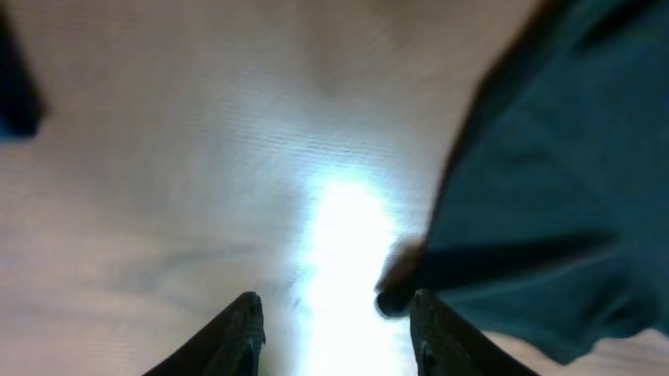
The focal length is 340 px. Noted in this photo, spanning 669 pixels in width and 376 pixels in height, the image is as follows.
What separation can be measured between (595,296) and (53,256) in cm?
35.9

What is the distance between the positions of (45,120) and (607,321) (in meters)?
0.377

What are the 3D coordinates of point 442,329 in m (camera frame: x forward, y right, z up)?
(0.069, 0.022, -0.029)

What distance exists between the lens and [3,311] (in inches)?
9.13

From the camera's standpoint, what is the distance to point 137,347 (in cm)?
24.9

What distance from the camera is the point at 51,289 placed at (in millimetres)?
224

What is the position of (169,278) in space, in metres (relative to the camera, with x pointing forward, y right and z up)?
(0.221, -0.110, -0.059)

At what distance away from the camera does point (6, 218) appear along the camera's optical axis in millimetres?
200

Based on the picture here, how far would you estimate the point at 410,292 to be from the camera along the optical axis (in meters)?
0.229

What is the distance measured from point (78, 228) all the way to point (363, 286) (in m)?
0.180

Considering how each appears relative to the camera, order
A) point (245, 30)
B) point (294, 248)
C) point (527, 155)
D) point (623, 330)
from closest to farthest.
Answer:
point (245, 30) → point (527, 155) → point (294, 248) → point (623, 330)

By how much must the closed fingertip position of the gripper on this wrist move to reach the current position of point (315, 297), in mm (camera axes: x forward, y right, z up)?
(134, -14, -40)

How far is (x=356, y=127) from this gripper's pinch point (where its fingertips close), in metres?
0.106

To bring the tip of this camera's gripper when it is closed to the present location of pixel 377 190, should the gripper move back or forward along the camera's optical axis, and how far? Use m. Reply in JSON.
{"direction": "forward", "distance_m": 0.099}

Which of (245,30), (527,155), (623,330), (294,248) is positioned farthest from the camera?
(623,330)

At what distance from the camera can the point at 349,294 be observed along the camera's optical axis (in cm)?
22.8

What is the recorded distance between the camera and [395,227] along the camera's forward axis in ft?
0.673

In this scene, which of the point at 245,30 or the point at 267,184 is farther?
the point at 267,184

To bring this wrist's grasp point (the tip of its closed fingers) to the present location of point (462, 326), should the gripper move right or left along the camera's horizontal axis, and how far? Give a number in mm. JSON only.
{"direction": "right", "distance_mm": 27}

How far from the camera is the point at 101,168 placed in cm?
18.7

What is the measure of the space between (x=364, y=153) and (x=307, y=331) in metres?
0.141

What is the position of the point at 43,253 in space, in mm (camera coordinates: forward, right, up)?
(211, -185, -41)

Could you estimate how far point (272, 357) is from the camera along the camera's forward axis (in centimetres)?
25.6

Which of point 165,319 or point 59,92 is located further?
point 165,319

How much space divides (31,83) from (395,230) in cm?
20.6

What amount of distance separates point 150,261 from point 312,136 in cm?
13.4

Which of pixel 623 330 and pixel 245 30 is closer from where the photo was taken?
pixel 245 30
